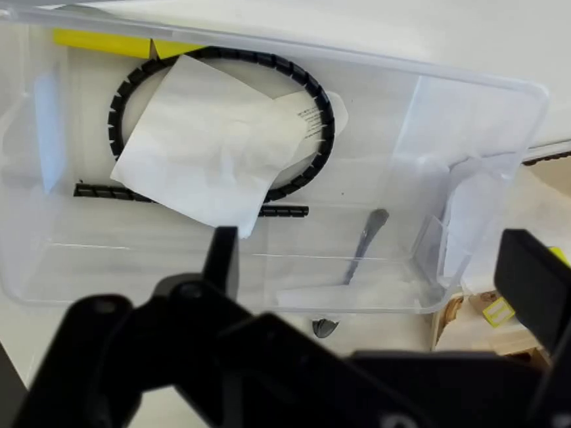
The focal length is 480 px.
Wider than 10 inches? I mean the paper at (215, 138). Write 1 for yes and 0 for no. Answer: 0
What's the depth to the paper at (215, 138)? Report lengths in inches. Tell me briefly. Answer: The distance from the camera to the paper at (215, 138) is 15.6 inches.
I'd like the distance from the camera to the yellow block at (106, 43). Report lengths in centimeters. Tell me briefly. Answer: In camera coordinates, the yellow block at (106, 43) has a depth of 34.1 centimeters.
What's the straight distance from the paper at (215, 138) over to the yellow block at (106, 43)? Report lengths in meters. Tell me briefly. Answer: The straight-line distance between the paper at (215, 138) and the yellow block at (106, 43) is 0.108 meters.
